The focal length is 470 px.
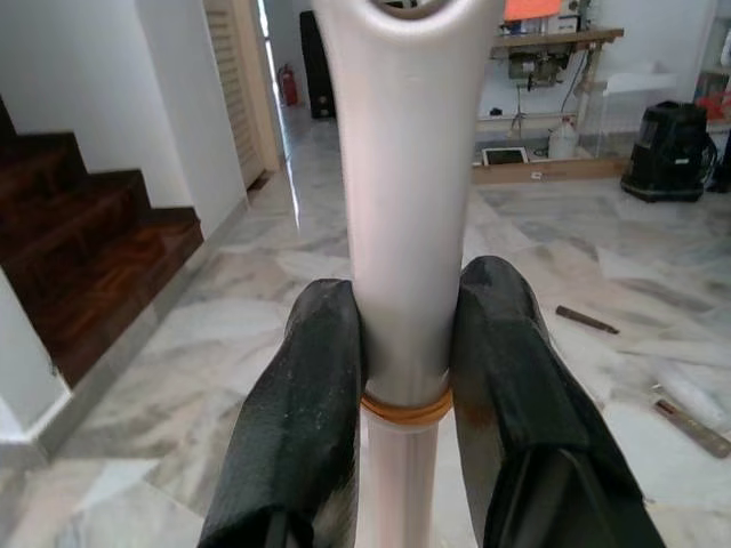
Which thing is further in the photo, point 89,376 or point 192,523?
point 89,376

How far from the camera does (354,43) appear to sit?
0.061 meters

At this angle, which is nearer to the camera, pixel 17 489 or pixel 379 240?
pixel 379 240

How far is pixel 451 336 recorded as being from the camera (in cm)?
9.1

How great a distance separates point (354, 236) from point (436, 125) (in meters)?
0.024

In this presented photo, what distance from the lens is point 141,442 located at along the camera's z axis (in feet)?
3.471

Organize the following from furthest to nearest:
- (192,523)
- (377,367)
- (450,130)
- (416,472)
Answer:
(192,523), (416,472), (377,367), (450,130)

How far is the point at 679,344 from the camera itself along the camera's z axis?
3.875 ft

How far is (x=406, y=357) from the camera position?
89 mm

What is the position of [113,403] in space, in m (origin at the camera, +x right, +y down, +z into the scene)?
(-0.649, 0.335, 1.180)

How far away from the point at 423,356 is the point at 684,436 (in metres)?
1.107

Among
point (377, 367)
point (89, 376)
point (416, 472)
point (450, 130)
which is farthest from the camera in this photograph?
point (89, 376)

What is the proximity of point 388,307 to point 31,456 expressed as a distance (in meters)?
1.256

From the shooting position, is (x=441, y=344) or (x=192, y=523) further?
(x=192, y=523)

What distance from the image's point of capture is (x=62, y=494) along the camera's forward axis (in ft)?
3.147

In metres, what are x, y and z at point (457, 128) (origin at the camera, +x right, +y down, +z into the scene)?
(0.013, -0.022, 0.070)

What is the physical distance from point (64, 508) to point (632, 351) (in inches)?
52.23

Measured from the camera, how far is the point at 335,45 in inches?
2.61

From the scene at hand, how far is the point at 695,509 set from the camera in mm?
827

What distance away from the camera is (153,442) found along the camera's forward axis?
1.054 meters

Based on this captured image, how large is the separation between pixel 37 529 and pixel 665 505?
1.179 m

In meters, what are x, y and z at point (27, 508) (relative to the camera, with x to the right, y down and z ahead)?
(-0.687, 0.477, 0.940)
